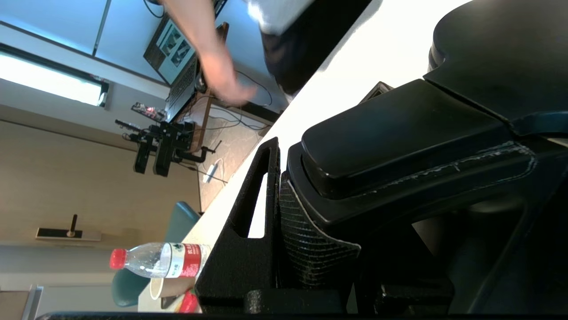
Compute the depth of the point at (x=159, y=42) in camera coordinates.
Maybe 51.7 in.

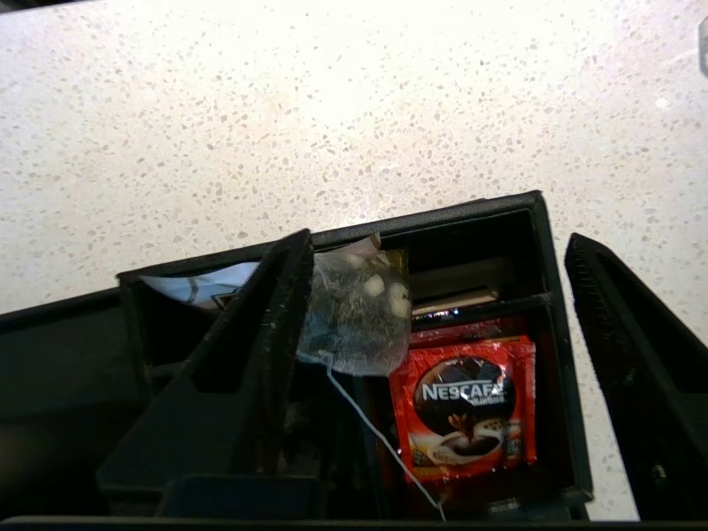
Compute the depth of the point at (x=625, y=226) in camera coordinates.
Maybe 10.8 in.

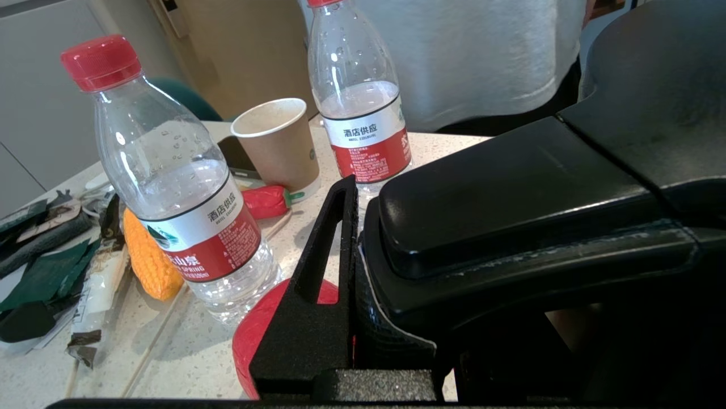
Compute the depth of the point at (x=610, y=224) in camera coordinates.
Maybe 2.5 in.

